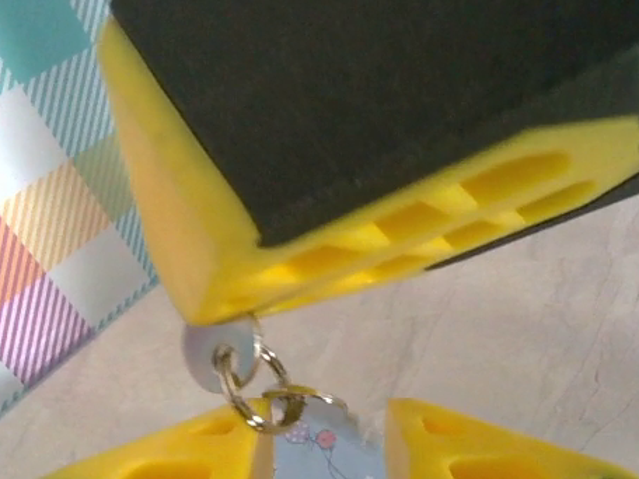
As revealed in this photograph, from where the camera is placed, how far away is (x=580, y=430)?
0.353 meters

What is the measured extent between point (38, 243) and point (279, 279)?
595mm

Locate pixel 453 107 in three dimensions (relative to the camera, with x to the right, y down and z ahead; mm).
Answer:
(10, -10, 39)

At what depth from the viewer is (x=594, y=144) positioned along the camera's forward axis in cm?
4.7

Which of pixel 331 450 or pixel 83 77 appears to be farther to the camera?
pixel 83 77

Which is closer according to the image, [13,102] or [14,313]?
[13,102]

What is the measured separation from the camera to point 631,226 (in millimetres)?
474

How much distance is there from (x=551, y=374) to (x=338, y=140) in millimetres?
396

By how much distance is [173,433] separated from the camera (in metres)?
0.078

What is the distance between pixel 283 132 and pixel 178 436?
0.050 meters

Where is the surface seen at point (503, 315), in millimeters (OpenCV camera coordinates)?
(149, 61, 444)

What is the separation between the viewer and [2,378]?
0.579 meters

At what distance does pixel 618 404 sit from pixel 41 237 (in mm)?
548

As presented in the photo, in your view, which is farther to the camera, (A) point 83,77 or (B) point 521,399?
(A) point 83,77

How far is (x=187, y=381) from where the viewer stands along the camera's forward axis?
50.5 cm

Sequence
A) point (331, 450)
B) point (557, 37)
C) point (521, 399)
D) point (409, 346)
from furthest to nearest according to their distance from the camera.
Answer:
point (409, 346) > point (521, 399) > point (331, 450) > point (557, 37)

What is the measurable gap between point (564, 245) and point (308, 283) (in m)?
0.468

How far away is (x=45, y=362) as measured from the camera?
608mm

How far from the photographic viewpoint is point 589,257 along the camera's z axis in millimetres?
463

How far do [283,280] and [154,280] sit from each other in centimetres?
65.8

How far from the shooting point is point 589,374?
1.248ft

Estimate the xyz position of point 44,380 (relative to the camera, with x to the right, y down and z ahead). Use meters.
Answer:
(-0.302, 0.154, 0.607)

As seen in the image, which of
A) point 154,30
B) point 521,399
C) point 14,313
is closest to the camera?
point 154,30
